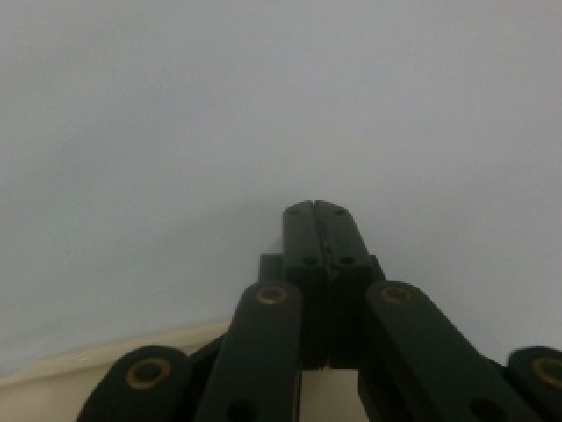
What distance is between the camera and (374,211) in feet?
0.394

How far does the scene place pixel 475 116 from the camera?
13.6 cm

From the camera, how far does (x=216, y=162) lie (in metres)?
0.117

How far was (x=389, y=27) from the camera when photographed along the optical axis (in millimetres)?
141

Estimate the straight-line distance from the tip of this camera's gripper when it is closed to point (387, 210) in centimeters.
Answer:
2.8

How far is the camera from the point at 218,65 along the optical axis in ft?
0.414

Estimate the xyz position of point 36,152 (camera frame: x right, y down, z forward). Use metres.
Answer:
(-0.072, -0.017, 0.110)

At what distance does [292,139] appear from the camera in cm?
12.3

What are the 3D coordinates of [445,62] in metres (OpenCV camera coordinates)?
(0.060, -0.055, 0.140)

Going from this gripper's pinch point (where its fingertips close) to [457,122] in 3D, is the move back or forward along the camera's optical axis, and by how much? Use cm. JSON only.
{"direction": "forward", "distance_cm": 2.0}

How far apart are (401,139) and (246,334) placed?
0.095 metres

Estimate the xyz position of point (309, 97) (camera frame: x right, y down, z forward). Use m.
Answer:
(0.010, -0.038, 0.128)

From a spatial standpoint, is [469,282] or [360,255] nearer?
[360,255]

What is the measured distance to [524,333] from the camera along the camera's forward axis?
117 millimetres

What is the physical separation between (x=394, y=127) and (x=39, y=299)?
119mm

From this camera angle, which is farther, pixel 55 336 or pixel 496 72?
pixel 496 72

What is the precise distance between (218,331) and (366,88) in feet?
0.304

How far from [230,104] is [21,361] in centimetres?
9.1

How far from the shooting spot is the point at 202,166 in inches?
4.57

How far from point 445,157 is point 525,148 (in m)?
0.032

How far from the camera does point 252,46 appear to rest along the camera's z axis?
130mm

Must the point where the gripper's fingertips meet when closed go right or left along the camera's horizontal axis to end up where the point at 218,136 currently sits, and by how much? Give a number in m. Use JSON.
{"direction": "left", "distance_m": 0.028}

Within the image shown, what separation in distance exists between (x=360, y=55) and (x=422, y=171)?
0.154ft

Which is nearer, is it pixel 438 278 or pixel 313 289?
pixel 313 289

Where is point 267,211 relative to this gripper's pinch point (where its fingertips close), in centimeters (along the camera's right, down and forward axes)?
(-1.2, -0.7, 0.2)

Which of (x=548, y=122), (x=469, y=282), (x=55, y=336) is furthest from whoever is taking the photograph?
(x=548, y=122)

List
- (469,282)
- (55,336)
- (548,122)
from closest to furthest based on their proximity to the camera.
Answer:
(55,336) < (469,282) < (548,122)
